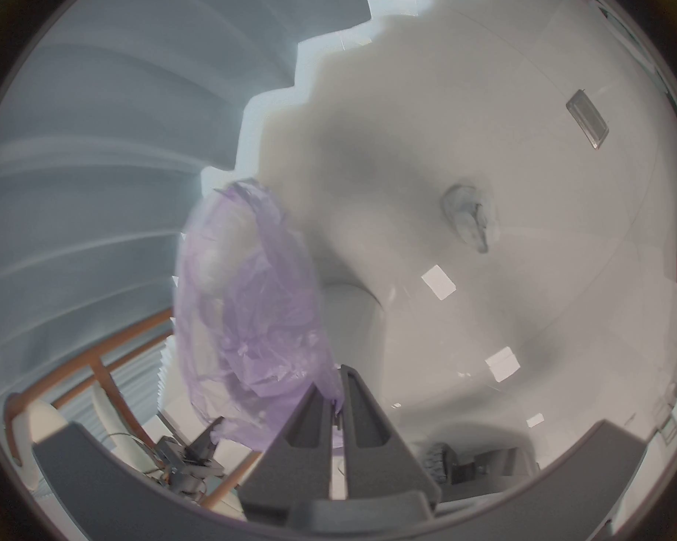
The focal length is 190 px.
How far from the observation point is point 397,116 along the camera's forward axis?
0.910ft

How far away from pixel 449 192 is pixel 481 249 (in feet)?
0.383

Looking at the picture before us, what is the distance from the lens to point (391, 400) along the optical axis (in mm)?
432

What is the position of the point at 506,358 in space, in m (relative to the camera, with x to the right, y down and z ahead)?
(0.371, 0.192, 0.312)

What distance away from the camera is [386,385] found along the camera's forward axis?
427 mm

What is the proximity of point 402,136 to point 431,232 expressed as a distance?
0.177 m

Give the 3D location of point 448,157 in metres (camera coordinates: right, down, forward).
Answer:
(0.186, -0.193, 0.272)

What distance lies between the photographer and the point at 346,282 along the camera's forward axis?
39.4 cm

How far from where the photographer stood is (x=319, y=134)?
12.92 inches

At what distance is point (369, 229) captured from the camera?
0.351 metres

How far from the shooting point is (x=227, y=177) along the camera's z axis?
422mm

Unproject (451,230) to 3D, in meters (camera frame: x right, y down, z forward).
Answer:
(0.197, -0.071, 0.304)

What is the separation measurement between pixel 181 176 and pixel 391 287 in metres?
0.526

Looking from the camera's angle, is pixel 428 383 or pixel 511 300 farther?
pixel 428 383

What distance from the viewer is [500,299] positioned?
29.7cm

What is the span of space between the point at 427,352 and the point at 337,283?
245mm

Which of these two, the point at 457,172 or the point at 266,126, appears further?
the point at 266,126

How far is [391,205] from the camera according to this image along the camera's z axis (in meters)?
0.327

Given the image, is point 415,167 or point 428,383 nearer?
point 415,167

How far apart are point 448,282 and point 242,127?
0.570 meters

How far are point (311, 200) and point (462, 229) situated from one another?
27.8 centimetres
